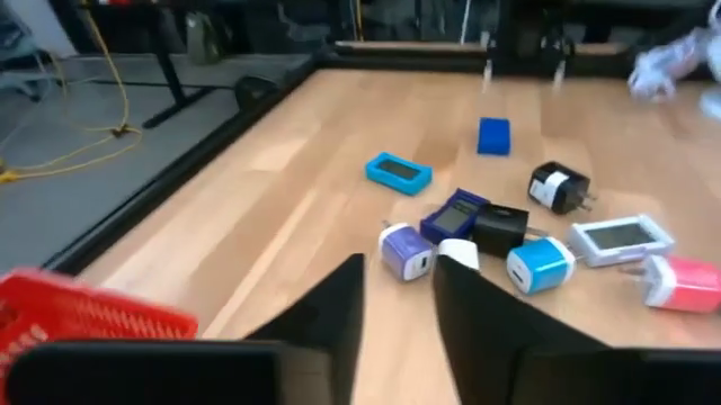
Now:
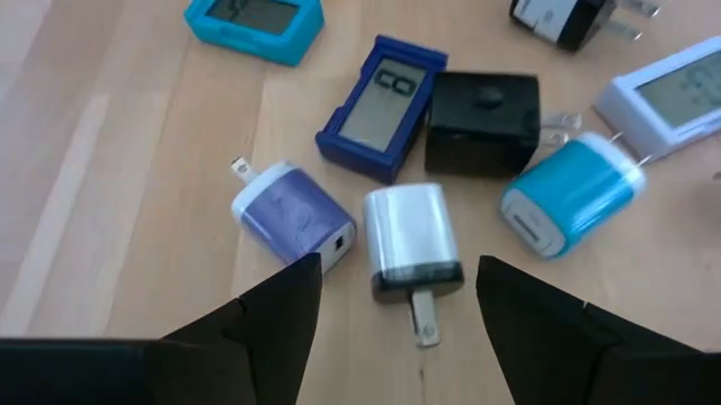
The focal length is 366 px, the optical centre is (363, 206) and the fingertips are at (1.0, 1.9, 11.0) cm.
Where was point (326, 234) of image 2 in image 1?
[420, 250]
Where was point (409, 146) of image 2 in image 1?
[464, 236]
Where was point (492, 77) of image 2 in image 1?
[507, 208]
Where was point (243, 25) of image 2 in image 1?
[392, 173]
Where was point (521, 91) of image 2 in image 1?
[519, 215]
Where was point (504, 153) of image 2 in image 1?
[509, 240]
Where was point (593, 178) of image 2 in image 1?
[548, 253]
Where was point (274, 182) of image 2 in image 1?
[400, 228]
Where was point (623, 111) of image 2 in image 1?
[577, 239]
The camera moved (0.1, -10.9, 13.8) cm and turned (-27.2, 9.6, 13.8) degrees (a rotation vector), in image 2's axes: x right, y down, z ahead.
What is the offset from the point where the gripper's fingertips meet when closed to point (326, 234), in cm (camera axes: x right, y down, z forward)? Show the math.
In image 1: (420, 250)
Lens distortion: small
Corrected for the turn = (420, 250) rotated by (27.2, -9.6, -13.8) degrees = (347, 64)
Disparity in y = 64 - 234 = -170 px
Pixels from centre = 64 - 206 = -142 px
Depth = (focal length * move down - pixels from centre * move ahead) / disparity = (366 * (-10.9) - (-142) * 13.8) / (-170) = (-3989.4 - (-1959.6)) / (-170) = -2029.8 / (-170) = 11.9 cm
Right of the camera = (x - centre x) * depth / focal length = (326 - 363) * 11.9 / 366 = -1.2 cm
Down from the camera = (y - centre y) * depth / focal length = (234 - 206) * 11.9 / 366 = 0.9 cm
Offset = (right, down, depth) - fingertips = (-1.2, 0.9, 11.9) - (1.0, 1.9, 11.0) = (-2.2, -1.0, 0.9) cm
If I closed now, would that point be between the fingertips? maybe
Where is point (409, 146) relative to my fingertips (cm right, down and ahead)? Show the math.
In image 1: (464, 236)
Lens distortion: small
Corrected for the turn = (464, 236) rotated by (27.2, -9.6, -13.8) degrees = (388, 38)
Disparity in y = 38 - 146 = -108 px
Pixels from centre = 38 - 206 = -168 px
Depth = (focal length * move down - pixels from centre * move ahead) / disparity = (366 * (-10.9) - (-168) * 13.8) / (-108) = (-3989.4 - (-2318.4)) / (-108) = -1671 / (-108) = 15.5 cm
Right of the camera = (x - centre x) * depth / focal length = (409 - 363) * 15.5 / 366 = 1.9 cm
Down from the camera = (y - centre y) * depth / focal length = (146 - 206) * 15.5 / 366 = -2.5 cm
Offset = (right, down, depth) - fingertips = (1.9, -2.5, 15.5) - (1.0, 1.9, 11.0) = (0.9, -4.4, 4.5) cm
If I closed now, would that point be between the fingertips? no
